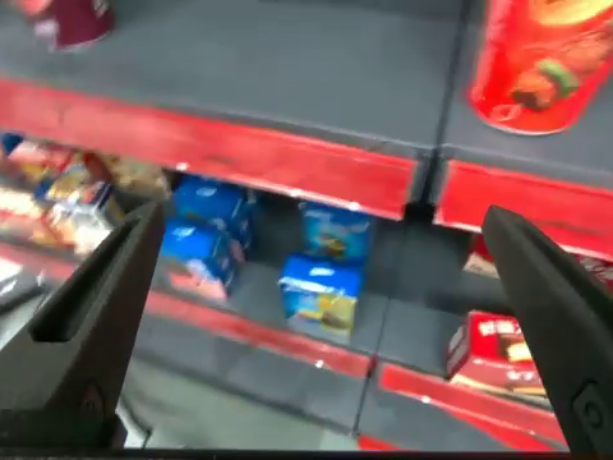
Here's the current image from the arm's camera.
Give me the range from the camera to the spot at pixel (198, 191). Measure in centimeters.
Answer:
58.2
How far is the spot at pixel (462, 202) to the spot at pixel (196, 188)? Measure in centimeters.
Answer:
42.2
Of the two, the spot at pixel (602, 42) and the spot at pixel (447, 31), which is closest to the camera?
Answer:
spot at pixel (602, 42)
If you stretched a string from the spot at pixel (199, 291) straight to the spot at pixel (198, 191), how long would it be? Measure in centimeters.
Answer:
14.2
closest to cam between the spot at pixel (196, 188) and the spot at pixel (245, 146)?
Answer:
spot at pixel (245, 146)
